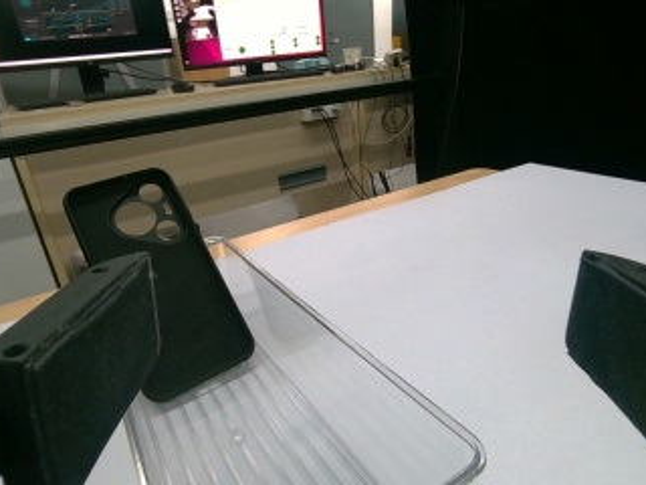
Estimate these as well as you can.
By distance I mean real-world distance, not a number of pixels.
Between the point at (136, 114) and the point at (178, 229), the distance is 1.14m.
The point at (592, 162) and the point at (552, 130) are 0.17m apart.
Depth comparison of the point at (172, 346) and the point at (592, 162): the farther is the point at (592, 162).
The point at (178, 229) lies at roughly 0.33m from the camera.
